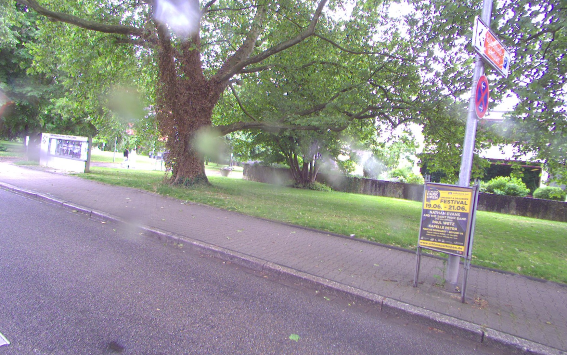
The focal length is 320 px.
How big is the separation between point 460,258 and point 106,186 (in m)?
12.8

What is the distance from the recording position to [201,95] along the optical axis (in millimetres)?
13508

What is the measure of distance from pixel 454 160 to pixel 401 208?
3.44 metres

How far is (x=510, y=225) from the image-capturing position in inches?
508

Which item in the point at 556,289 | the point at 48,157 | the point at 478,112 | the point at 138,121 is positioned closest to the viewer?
the point at 478,112

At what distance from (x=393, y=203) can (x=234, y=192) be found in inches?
390

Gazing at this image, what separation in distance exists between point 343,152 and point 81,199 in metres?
18.4

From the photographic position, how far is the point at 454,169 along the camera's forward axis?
17461 mm

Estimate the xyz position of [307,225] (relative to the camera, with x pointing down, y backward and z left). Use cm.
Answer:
(120, -831, -63)

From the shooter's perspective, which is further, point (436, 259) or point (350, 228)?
point (350, 228)

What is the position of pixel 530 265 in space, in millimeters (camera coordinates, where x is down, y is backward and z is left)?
(1680, -6223, -4892)

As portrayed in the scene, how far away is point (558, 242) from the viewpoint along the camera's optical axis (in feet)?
33.4

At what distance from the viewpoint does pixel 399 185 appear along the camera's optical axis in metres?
24.8

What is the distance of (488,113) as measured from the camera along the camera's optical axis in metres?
4.75

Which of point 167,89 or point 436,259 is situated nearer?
point 436,259

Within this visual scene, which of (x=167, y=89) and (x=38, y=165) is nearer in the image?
(x=167, y=89)

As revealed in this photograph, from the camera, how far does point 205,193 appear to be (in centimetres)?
1242

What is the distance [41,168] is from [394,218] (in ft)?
60.8

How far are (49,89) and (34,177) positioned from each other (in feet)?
59.3

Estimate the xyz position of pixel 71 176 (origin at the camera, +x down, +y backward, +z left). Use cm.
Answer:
(-6, -1497, 975)

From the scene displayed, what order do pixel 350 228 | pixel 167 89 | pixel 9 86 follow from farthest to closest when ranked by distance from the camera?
1. pixel 9 86
2. pixel 167 89
3. pixel 350 228

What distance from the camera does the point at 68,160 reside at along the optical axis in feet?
56.3

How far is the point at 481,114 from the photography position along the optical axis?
456cm
